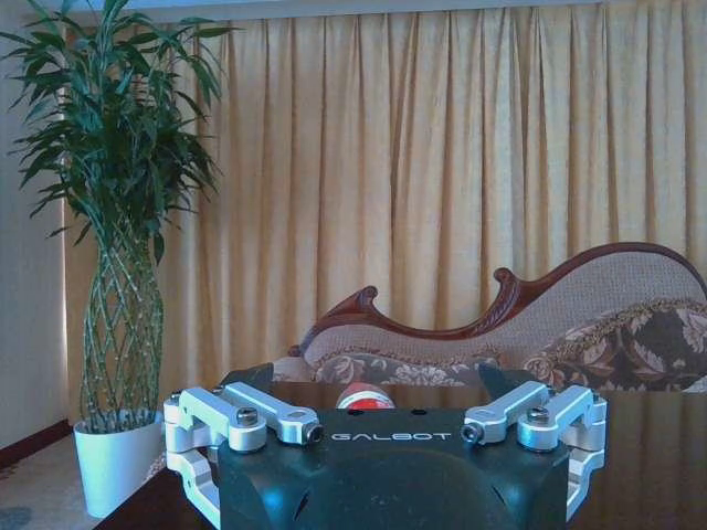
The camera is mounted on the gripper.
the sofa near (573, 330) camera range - 62.9 in
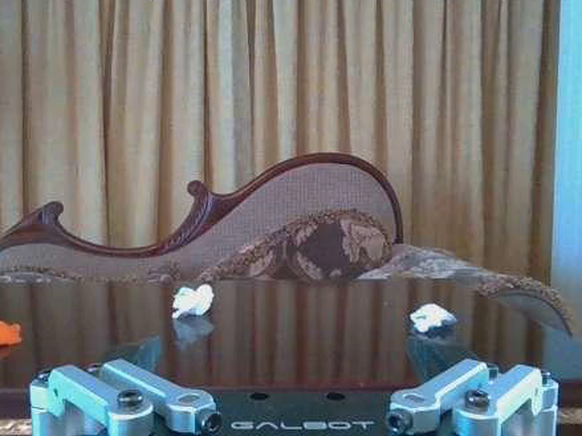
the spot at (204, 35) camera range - 98.7 in
